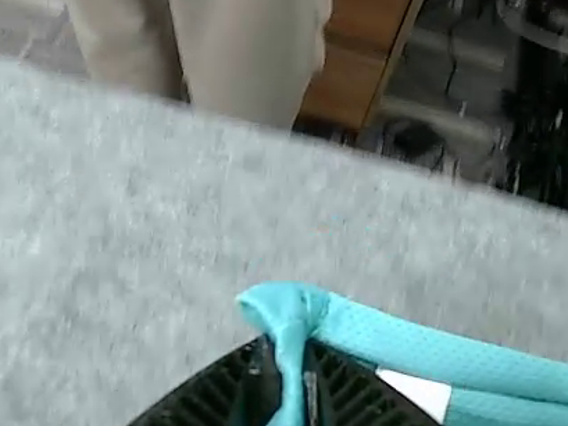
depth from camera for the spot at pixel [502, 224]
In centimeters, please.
30.8 cm

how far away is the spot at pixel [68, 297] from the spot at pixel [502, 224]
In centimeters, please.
20.4 cm

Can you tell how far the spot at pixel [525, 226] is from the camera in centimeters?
30.8 cm

